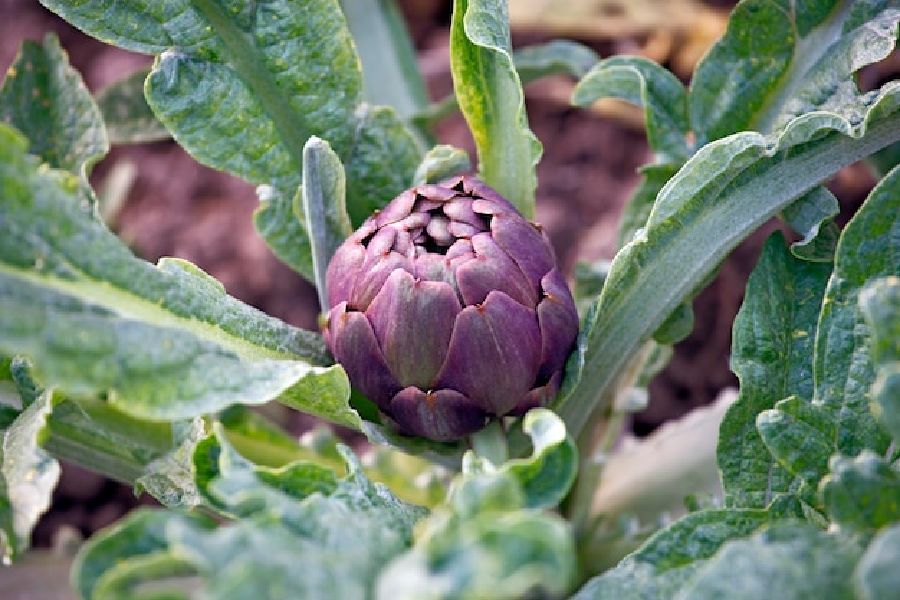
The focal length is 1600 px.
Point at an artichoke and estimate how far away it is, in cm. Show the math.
Position in the image: (450, 310)
Opposite edges: (393, 200), (505, 413)
Size in pixels = √((505 - 393)² + (413 - 200)²) = 241 px
Physical size ≈ 8.6 cm
Distance from the camera = focal length × physical size / size in pixels = 1600 × 8.6 / 241 = 57.1 cm
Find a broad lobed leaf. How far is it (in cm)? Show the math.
Position in the image: (769, 370)
Opposite edges: (744, 505), (781, 238)
Size in pixels = √((781 - 744)² + (505 - 238)²) = 270 px
Physical size ≈ 10.1 cm
Distance from the camera = focal length × physical size / size in pixels = 1600 × 10.1 / 270 = 59.9 cm
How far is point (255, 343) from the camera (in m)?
0.576
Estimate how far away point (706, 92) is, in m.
0.668
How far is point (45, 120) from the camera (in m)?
0.711
